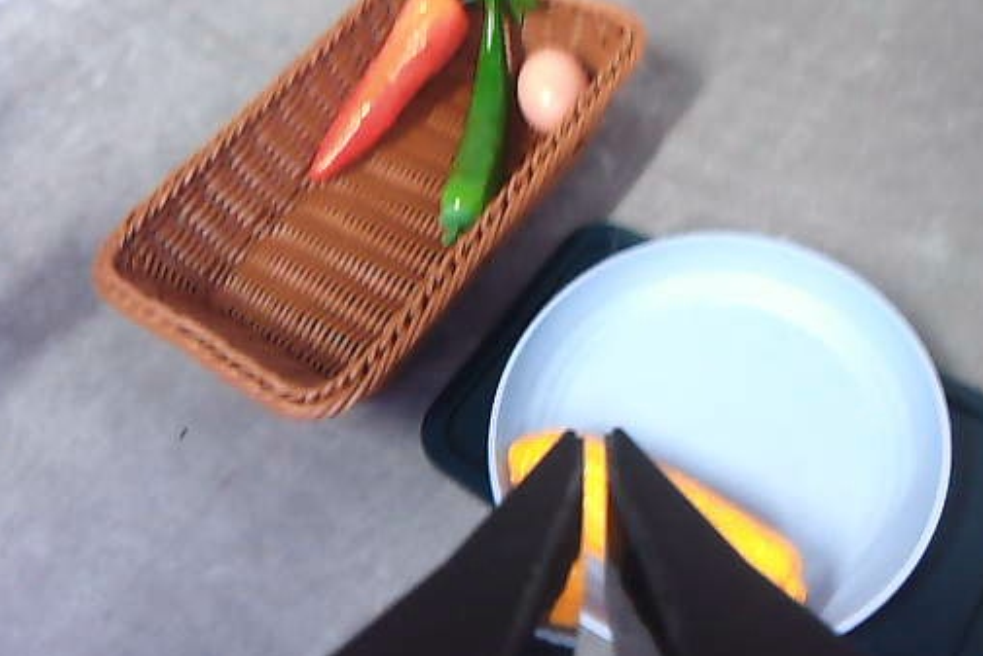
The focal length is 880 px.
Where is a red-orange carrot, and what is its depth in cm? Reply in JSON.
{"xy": [429, 32], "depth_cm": 54.0}
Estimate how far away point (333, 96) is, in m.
0.55
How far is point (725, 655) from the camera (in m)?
0.07
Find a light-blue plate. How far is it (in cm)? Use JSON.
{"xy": [758, 368], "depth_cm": 42.6}
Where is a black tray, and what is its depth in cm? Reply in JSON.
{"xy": [945, 627], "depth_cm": 34.9}
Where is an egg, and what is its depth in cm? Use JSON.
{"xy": [549, 80], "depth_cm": 50.8}
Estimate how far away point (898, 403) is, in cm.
39.2
